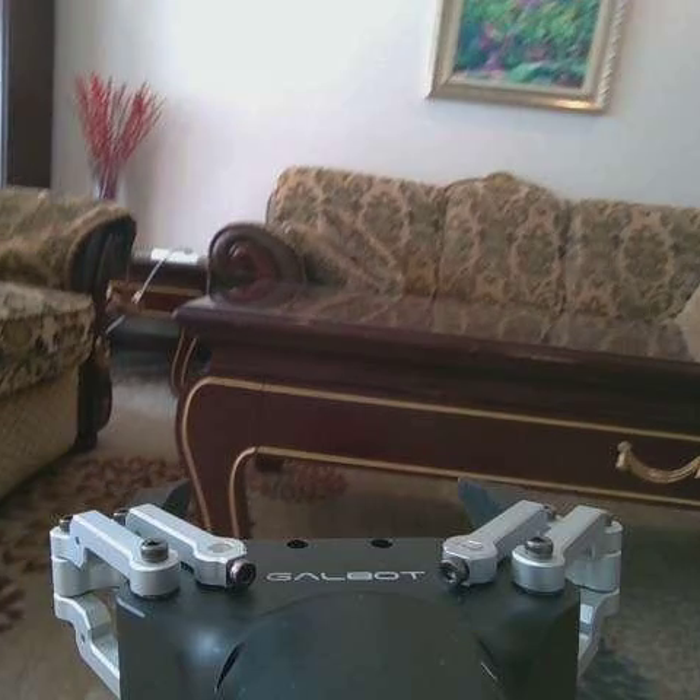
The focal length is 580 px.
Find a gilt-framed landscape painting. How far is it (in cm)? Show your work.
Location: (522, 51)
Edges: (438, 40), (615, 56)
Span in the image = sqrt((615 - 438)^2 + (56 - 40)^2) = 178 px
Actual span: about 77.0 cm
Distance from the camera = focal length * actual span / span in the image = 580 * 77.0 / 178 = 250.9 cm
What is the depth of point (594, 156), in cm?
256.0
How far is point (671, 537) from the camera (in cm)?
138.1
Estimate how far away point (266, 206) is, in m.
2.694
